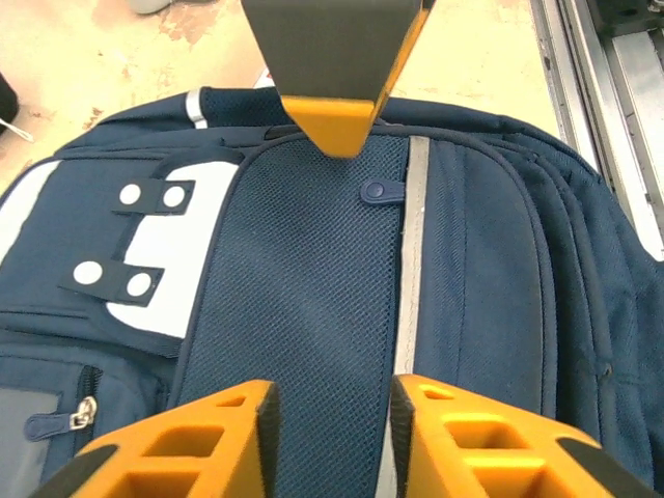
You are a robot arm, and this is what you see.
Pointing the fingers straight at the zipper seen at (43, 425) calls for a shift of 14.7 cm to the left and 10.0 cm down.
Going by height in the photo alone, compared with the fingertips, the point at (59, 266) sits higher.
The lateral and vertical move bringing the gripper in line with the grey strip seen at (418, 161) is 4.1 cm to the right and 2.4 cm up.
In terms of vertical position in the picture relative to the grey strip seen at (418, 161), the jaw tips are further down.
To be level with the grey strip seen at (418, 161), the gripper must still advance 12.2 cm.
